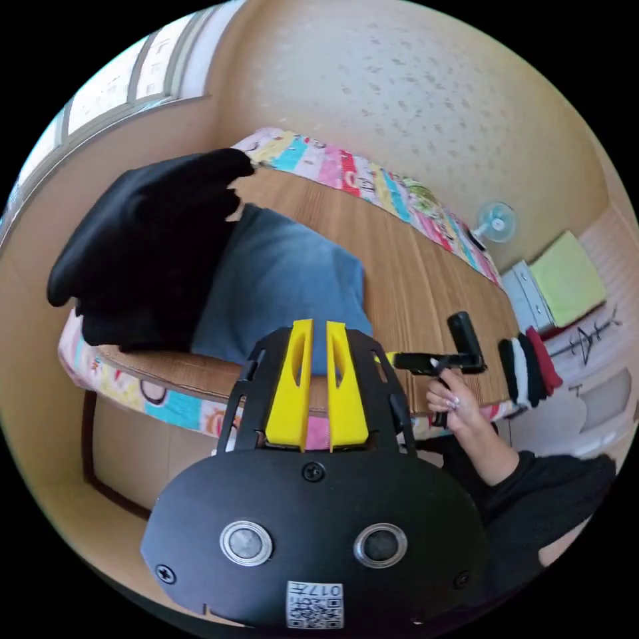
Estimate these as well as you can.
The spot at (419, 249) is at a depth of 28.1in.
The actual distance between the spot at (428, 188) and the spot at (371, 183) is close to 29.4in.
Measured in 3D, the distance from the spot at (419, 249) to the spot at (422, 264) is 3.8in.
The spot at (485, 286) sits 36.4in from the camera.
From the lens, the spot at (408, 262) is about 24.8in away.
